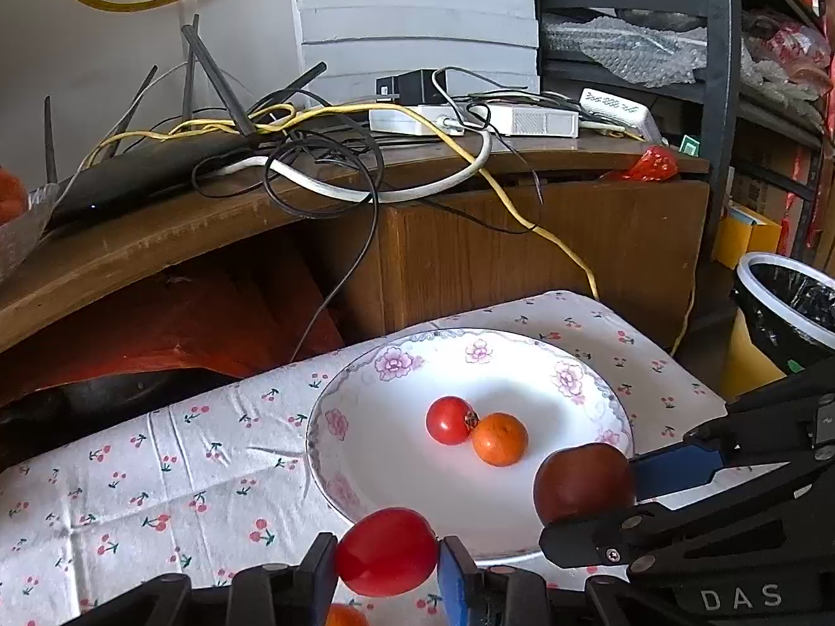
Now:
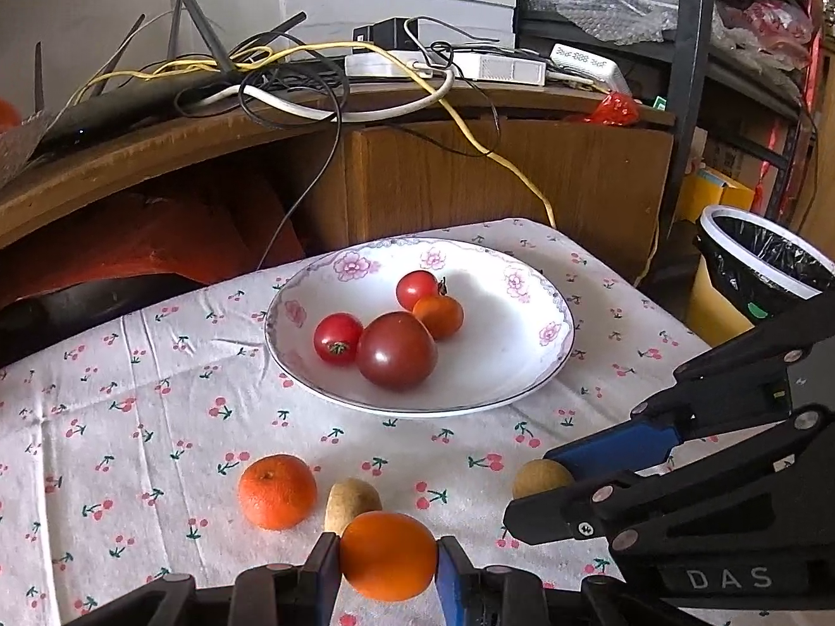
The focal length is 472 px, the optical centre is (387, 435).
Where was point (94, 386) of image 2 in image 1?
[124, 495]
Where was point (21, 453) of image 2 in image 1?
[51, 568]
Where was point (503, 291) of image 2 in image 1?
[555, 390]
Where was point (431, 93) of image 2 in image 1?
[469, 163]
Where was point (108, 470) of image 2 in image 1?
hidden
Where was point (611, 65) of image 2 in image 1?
[642, 110]
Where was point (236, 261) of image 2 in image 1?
[267, 345]
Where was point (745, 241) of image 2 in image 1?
[779, 288]
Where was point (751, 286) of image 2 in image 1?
[791, 342]
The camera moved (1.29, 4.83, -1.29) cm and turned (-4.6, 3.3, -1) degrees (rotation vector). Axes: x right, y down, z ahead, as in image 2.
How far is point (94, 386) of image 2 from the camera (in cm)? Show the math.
Match in image 1: (124, 495)
Lens distortion: too large to triangulate
Estimated depth ≈ 27.7 cm
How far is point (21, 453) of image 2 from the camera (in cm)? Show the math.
Match in image 1: (51, 568)
Lens distortion: too large to triangulate
Estimated depth ≈ 23.5 cm
